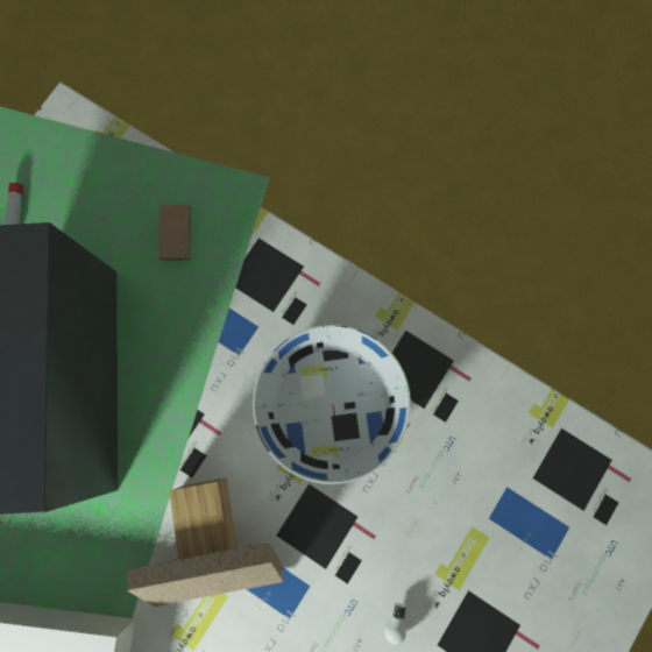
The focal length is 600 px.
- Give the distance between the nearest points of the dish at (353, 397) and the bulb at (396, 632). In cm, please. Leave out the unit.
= 12.9
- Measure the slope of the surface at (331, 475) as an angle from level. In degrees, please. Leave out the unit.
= 73
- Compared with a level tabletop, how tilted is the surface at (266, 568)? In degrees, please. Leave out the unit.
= 63
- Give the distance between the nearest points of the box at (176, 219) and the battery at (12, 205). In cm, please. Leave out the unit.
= 14.8
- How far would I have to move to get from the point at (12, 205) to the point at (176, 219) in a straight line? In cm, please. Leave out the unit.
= 17.3
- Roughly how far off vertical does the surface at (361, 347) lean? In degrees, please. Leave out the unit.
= 19
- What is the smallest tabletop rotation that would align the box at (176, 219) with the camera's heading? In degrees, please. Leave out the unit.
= 1
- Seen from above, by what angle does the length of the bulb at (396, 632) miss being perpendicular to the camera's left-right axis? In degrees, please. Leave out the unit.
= 13
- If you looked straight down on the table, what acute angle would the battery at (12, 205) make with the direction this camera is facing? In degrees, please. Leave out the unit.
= 1
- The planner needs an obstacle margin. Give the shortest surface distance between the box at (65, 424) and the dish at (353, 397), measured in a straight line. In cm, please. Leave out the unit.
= 14.3
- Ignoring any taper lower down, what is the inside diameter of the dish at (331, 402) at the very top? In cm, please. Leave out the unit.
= 14.2
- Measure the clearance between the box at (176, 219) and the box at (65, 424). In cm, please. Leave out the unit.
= 4.7
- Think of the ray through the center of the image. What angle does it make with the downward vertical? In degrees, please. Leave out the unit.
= 10
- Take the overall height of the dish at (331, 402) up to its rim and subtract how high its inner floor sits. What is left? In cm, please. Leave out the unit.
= 4.9
